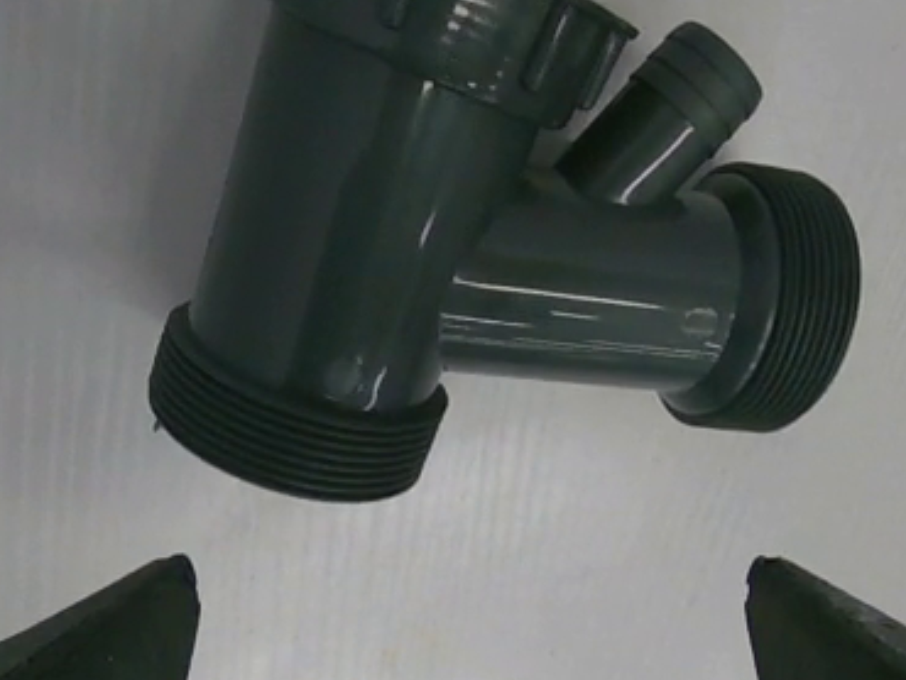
Input: Project the fingertip-to-dark grey fitting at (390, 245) vector onto the approach axis: how long is it?
Options: 7 cm | 5 cm
Output: 5 cm
Input: Tell me the sideways distance I'd have to cover to line up with the dark grey fitting. Use cm. Roughly is fine.
Output: 1 cm left
